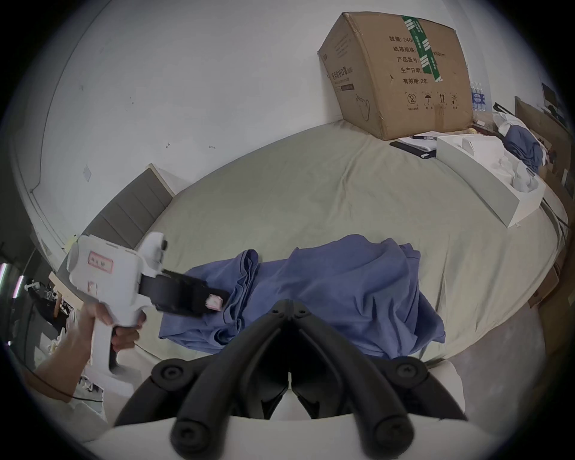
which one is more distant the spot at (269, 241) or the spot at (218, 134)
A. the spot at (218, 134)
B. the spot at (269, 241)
A.
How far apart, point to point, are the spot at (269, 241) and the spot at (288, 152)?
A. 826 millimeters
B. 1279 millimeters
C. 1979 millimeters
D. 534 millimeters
D.
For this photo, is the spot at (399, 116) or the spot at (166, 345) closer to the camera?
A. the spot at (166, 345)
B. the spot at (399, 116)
A.
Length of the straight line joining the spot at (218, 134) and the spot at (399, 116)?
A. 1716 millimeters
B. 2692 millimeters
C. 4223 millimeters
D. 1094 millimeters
D.
